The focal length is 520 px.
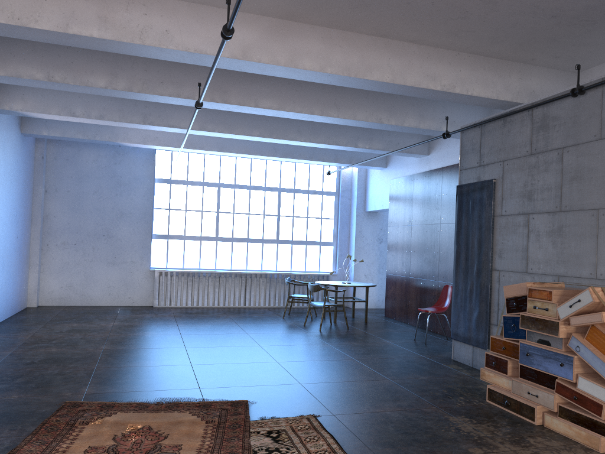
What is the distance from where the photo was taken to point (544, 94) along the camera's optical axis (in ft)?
22.1

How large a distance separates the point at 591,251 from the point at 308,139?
572 cm

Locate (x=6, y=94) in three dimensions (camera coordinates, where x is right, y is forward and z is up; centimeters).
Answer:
(-496, 814, 224)

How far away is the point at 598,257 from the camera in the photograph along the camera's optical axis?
5.18 meters

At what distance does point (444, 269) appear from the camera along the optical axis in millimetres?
9724

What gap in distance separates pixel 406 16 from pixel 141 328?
6.67 metres

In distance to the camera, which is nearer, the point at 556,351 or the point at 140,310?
the point at 556,351

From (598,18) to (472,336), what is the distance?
13.2 ft

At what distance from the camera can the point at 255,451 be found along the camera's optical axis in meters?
3.85

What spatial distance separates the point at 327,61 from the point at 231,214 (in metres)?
7.62

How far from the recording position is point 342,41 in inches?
231

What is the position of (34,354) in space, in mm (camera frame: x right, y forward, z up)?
(-3734, 6734, -1499)

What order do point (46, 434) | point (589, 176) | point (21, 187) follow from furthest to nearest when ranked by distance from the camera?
1. point (21, 187)
2. point (589, 176)
3. point (46, 434)

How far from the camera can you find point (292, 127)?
378 inches

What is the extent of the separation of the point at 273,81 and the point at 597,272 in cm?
486

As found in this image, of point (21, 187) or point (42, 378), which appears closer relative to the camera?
point (42, 378)

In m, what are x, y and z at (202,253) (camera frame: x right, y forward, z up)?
(-2.97, 12.69, -0.37)

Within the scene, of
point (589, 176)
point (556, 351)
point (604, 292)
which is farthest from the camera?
point (589, 176)

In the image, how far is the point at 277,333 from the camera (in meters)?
9.11

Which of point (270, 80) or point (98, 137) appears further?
point (98, 137)

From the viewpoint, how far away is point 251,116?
9373mm

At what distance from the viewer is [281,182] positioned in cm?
1332

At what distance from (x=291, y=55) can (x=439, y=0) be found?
1618 mm
